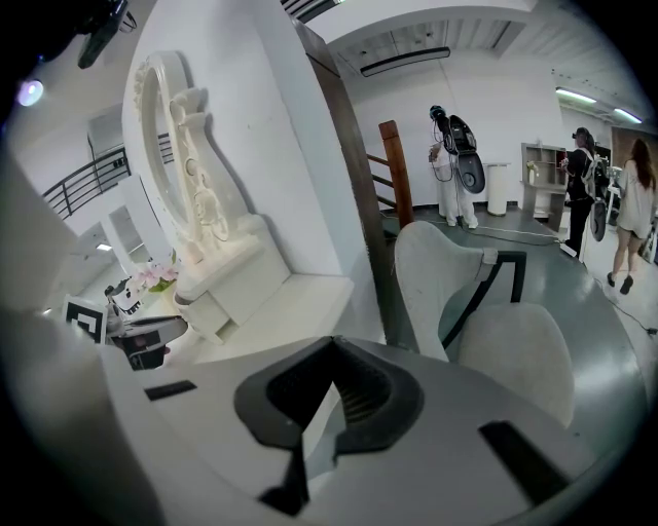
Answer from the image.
What is the depth value of point (294, 366) in cm?
6.7 centimetres

What is the depth value of point (324, 340) in cm?
9.7 centimetres

What is the depth value of point (317, 156) in cm?
18.4 centimetres

What is the depth value of point (425, 175) in cm?
213.0 centimetres

What is the depth value of point (466, 237) in cm?
158.9 centimetres

What is the depth value of point (425, 235) in cm?
28.2 centimetres

